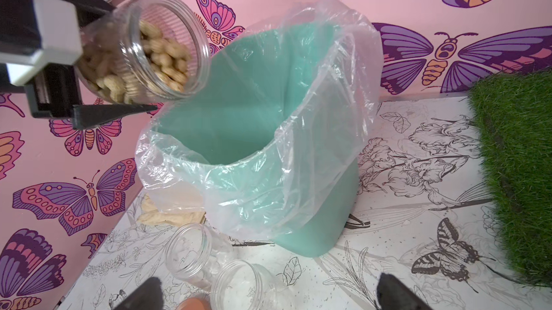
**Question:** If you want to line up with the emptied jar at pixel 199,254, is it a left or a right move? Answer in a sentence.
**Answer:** From the hand's current position, the emptied jar at pixel 199,254 is to the left.

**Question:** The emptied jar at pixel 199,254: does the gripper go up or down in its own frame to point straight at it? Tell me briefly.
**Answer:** You'd move down.

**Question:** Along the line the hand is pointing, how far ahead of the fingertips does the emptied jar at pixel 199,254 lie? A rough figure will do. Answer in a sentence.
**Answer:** The forward offset of the emptied jar at pixel 199,254 from the gripper's fingertips along the approach axis is 176 mm.

